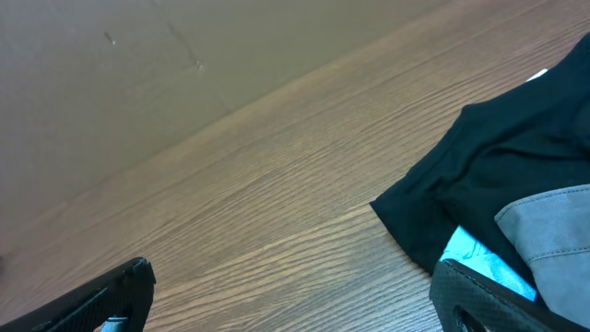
The denim at [544, 221] closer than 30 centimetres to the fingertips? Yes
